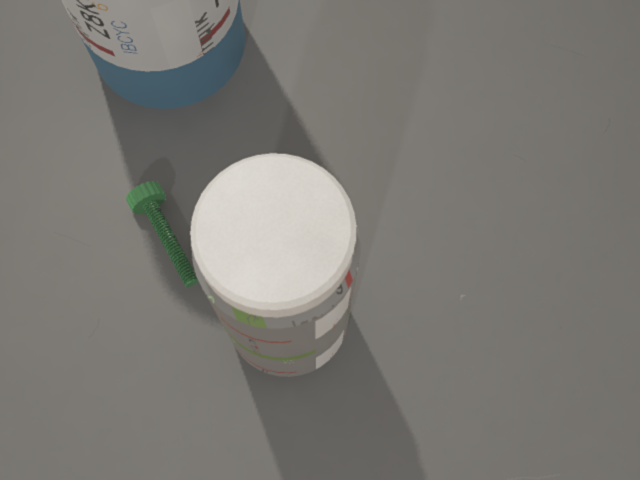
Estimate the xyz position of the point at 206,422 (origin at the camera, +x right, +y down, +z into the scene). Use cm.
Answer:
(-5.6, 8.9, 37.2)

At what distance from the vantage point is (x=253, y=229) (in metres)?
0.255

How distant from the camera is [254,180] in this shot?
260 millimetres

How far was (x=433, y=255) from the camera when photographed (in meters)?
0.399

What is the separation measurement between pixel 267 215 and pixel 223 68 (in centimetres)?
18.6

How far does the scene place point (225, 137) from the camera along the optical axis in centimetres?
42.1

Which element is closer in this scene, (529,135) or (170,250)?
(170,250)

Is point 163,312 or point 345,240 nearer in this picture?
point 345,240

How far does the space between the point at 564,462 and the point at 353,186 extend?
0.175 meters

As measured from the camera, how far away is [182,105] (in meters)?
0.425

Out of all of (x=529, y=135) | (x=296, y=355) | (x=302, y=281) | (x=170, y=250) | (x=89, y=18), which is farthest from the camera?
(x=529, y=135)

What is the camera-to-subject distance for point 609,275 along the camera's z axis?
1.300 ft

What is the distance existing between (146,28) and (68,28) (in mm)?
114

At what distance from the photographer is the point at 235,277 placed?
0.249 m

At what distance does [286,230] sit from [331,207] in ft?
0.057

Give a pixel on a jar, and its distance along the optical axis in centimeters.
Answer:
[278, 260], 25.1 centimeters

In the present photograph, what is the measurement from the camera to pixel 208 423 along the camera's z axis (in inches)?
14.63

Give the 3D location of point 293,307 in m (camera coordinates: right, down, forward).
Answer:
(-0.009, 0.022, 0.249)
